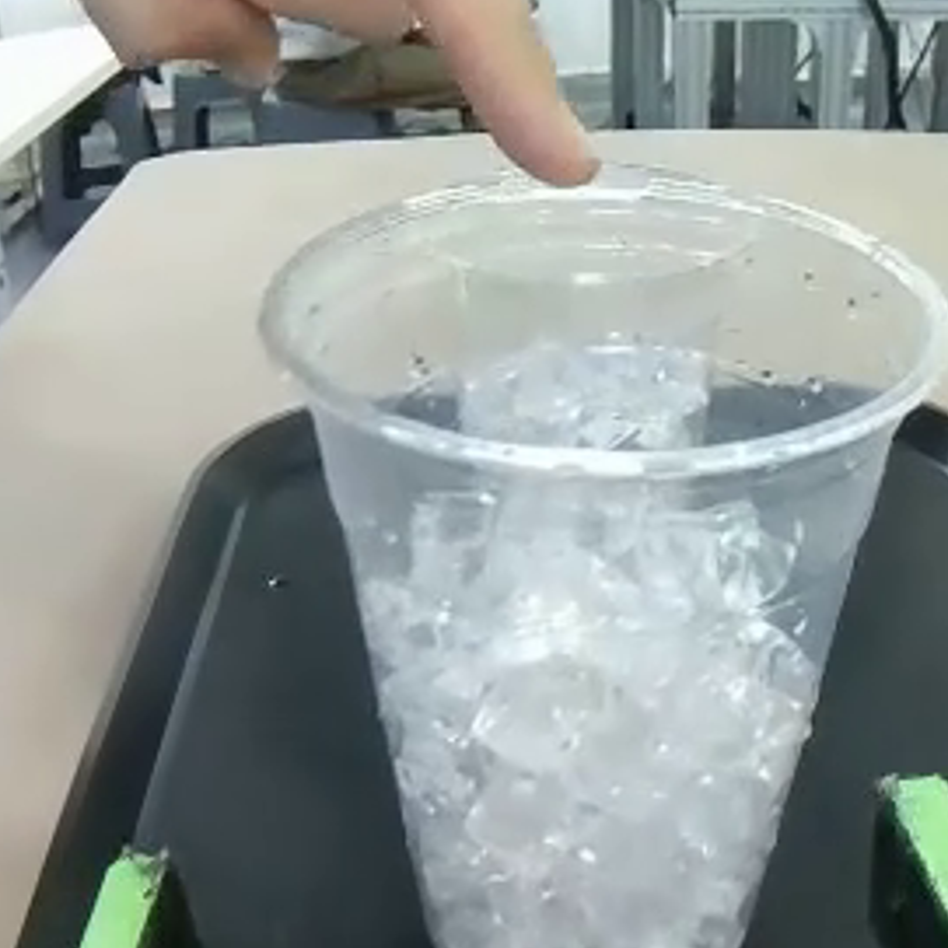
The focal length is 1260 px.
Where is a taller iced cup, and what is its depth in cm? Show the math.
Location: (606, 404)
Endpoints: (417, 862), (661, 176)
Size in pixels = sqrt((661 - 417)^2 + (862 - 176)^2) = 728 px
Real size: about 11.8 cm
Depth = focal length * real size / size in pixels = 1260 * 11.8 / 728 = 20.4 cm
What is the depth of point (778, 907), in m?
0.263
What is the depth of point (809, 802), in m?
0.289
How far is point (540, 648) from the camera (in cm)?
15.2
